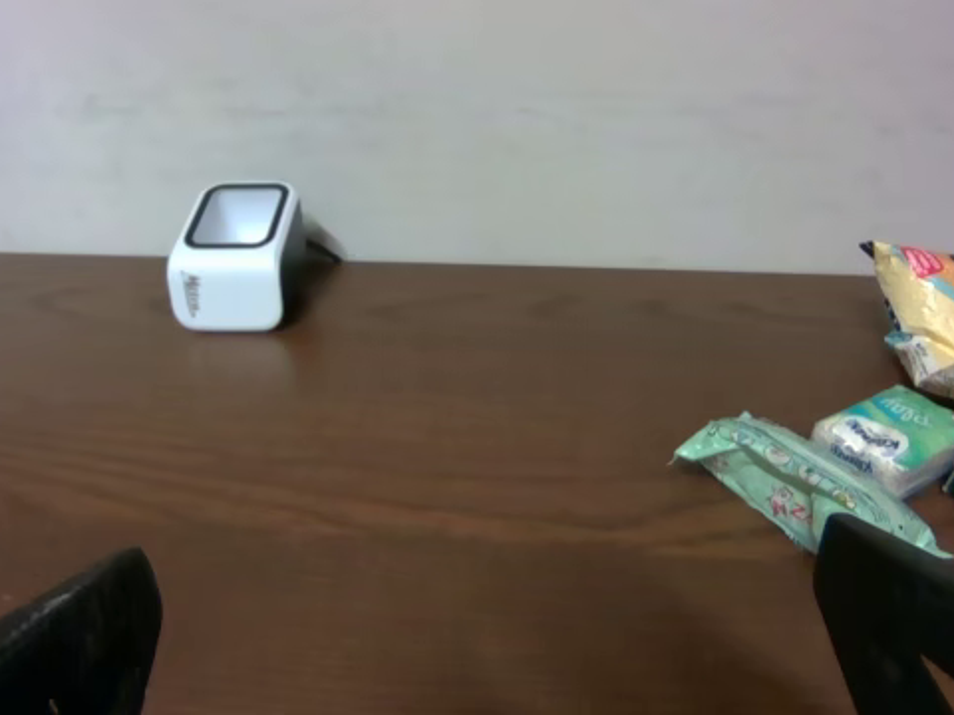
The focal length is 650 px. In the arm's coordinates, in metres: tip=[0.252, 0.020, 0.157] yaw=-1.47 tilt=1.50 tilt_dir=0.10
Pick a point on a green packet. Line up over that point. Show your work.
Green packet: at (794, 477)
Going straight down, the gripper lands: below the image
Error right in the image ≈ 0.149 m
Error up in the image ≈ 0.171 m
Image right, in the arm's axes = (cos(yaw), sin(yaw)) = (cos(-1.47), sin(-1.47)) = (0.101, -0.995)
Image up, in the arm's axes = (-sin(yaw), cos(yaw)) = (0.995, 0.101)
Move = error right × image right + error up × image up = 0.149 × (0.101, -0.995) + 0.171 × (0.995, 0.101) = (0.185, -0.131) m
Target = tip + move = (0.252, 0.020) + (0.185, -0.131) = (0.437, -0.111) m
Length of the move = √(0.185² + (-0.131)²) = 0.227 m
Lined up already (within 0.02 m)? 0.227 ≥ 0.02, so no
